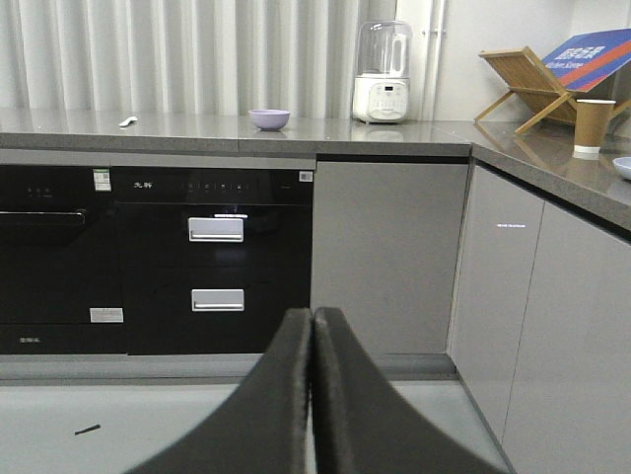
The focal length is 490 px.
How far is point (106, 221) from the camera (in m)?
1.48
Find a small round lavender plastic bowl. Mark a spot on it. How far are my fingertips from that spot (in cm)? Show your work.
Where the fingertips would meet: pixel (316, 343), depth ≈ 12.0 cm
Small round lavender plastic bowl: pixel (269, 118), depth ≈ 153.7 cm
Ahead = object depth - fingertip depth = 153.7 - 12.0 = 141.7 cm
Right of the fingertips ≈ -14.5 cm
Down from the fingertips ≈ -35.1 cm
Straight-line distance = √(ahead² + right² + down²) = √(141.7² + (-14.5)² + (-35.1)²) = 146.7 cm
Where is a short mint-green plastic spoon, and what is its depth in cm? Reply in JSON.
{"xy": [126, 120], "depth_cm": 162.3}
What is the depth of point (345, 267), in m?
1.57
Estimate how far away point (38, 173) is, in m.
1.42
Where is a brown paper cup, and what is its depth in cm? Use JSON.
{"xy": [594, 126], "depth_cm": 127.8}
